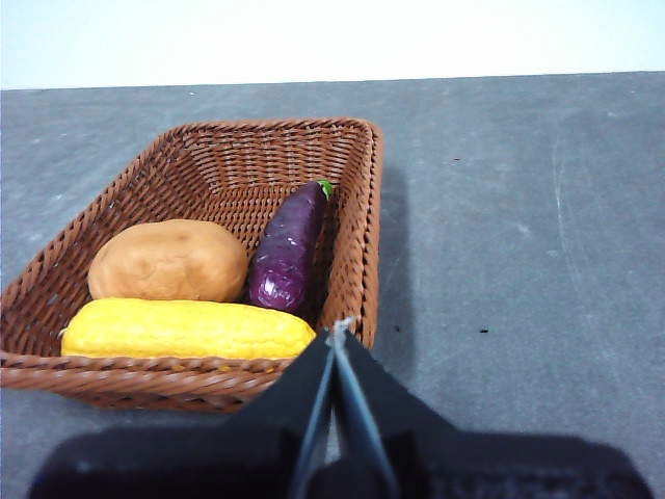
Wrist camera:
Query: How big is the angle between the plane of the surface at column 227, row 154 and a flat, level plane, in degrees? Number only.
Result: 74
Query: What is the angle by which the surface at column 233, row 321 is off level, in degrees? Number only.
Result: 7
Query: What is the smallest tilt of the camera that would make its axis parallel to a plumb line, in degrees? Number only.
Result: 54
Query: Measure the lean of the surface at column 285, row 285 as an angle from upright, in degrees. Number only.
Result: 57
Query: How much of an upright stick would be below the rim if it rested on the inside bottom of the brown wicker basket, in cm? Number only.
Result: 5.6
